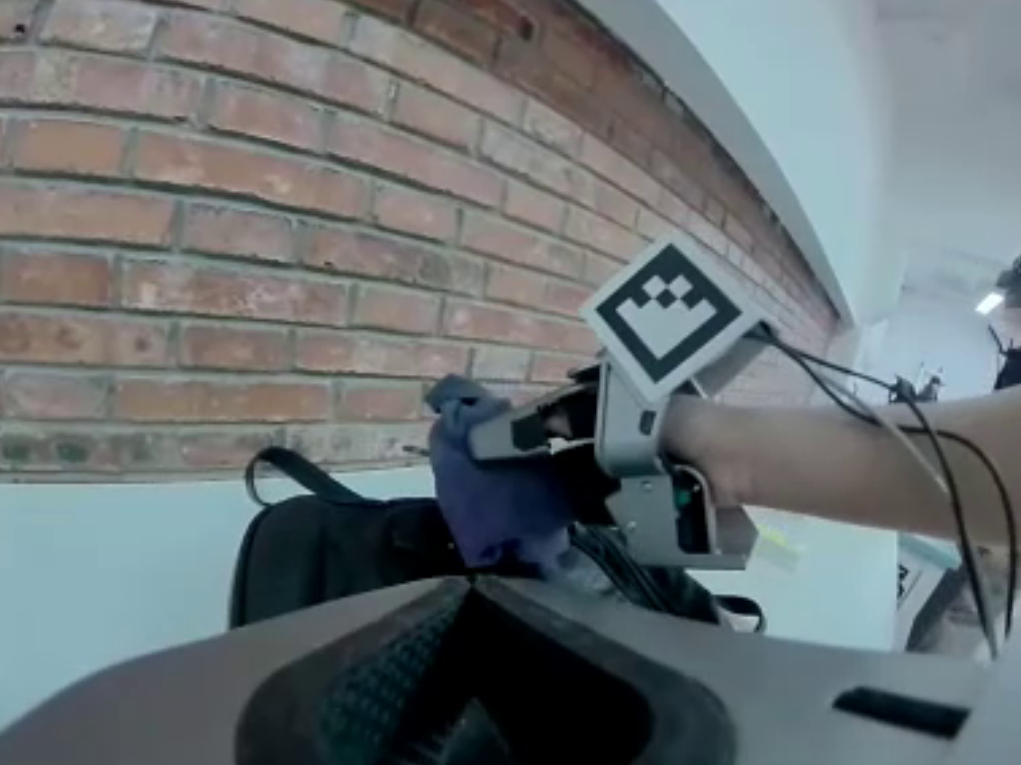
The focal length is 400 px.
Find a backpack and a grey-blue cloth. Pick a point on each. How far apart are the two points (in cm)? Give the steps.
Backpack: at (322, 547), depth ≈ 22.6 cm
Grey-blue cloth: at (503, 512), depth ≈ 25.3 cm
Offset across the image ≈ 11.1 cm
Depth offset = 25.3 − 22.6 = 2.7 cm
Distance = √(offset across the image² + depth offset²) = √(11.1² + 2.7²) = 11.4 cm
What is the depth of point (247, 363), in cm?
40.5
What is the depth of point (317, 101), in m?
0.352
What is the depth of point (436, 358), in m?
0.538
